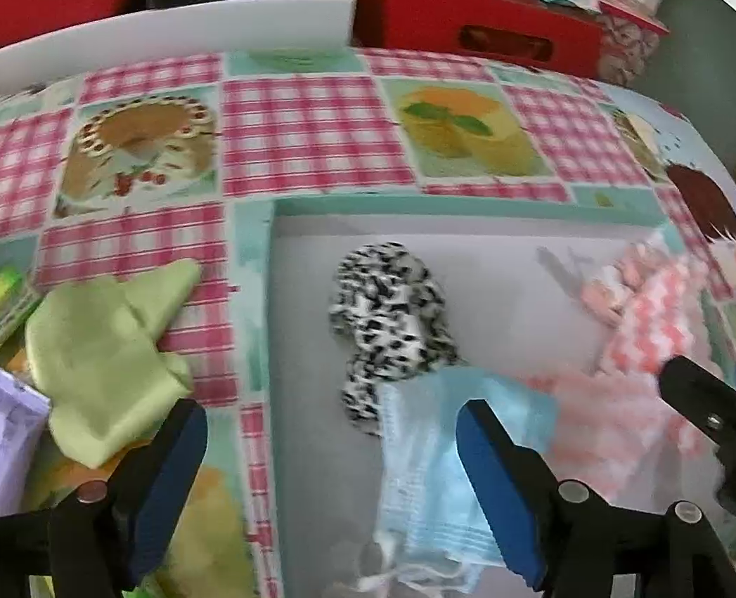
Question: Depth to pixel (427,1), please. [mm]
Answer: 390mm

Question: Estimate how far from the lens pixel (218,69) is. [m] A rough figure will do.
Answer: 0.30m

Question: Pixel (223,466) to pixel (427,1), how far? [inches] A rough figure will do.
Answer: 19in

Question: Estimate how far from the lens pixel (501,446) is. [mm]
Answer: 93mm

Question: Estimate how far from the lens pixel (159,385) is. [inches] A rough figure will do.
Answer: 6in

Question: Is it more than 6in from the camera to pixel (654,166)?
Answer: Yes

